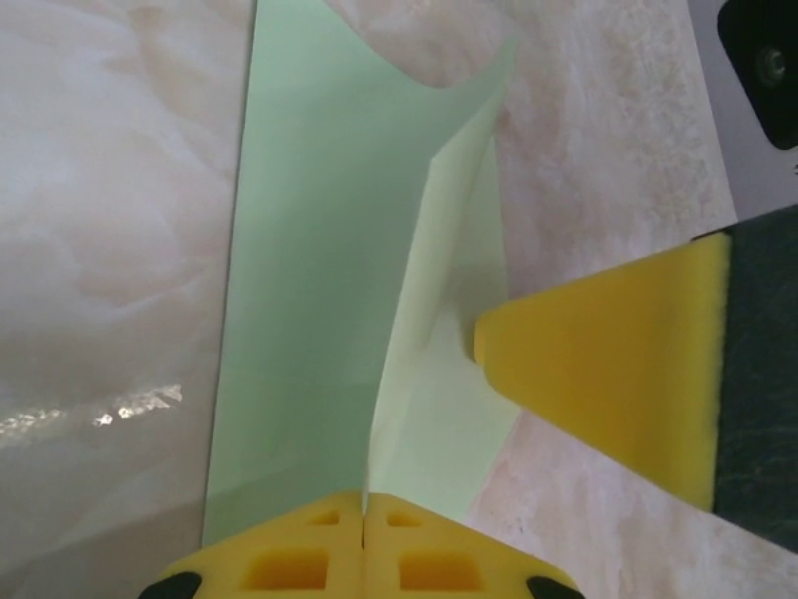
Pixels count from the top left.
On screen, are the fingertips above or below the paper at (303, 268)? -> Below
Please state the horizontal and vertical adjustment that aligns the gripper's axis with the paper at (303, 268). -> 1.4 centimeters to the left; 3.1 centimeters up
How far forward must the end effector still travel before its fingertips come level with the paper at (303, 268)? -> About 4.4 centimeters
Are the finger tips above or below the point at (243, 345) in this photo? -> Below
